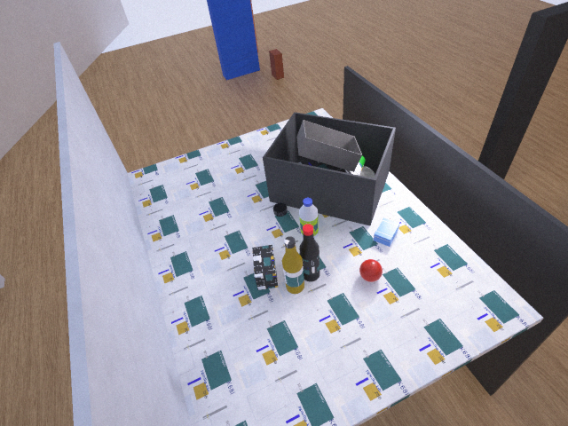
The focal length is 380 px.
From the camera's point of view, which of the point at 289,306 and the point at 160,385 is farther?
the point at 289,306

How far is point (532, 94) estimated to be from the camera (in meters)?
1.876

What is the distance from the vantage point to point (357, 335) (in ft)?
3.525

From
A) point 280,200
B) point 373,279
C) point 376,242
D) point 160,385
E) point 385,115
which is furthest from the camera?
point 385,115

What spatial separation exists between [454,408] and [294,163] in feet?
4.339

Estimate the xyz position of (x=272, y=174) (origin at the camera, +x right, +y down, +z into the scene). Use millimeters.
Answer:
(-39, -140, 1358)

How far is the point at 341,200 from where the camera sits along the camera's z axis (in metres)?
1.312

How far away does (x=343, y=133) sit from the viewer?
56.13 inches

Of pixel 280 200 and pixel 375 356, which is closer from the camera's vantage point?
pixel 375 356

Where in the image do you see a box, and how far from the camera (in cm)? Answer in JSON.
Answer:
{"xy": [386, 232], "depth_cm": 127.5}

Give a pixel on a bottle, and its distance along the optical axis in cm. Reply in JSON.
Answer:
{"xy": [310, 255], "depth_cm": 110.8}

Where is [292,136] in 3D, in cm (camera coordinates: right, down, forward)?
(3.6, -31.1, 152.0)

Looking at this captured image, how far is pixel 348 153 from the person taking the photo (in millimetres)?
1292

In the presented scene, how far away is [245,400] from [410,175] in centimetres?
113.0

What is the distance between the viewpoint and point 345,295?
116.3 cm

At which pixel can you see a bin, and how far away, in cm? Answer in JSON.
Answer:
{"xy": [327, 150], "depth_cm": 128.6}

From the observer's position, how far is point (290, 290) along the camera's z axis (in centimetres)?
117.6

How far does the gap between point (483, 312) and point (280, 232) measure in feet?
2.259

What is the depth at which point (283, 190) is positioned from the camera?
1396 millimetres

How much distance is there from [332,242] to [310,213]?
5.86 inches
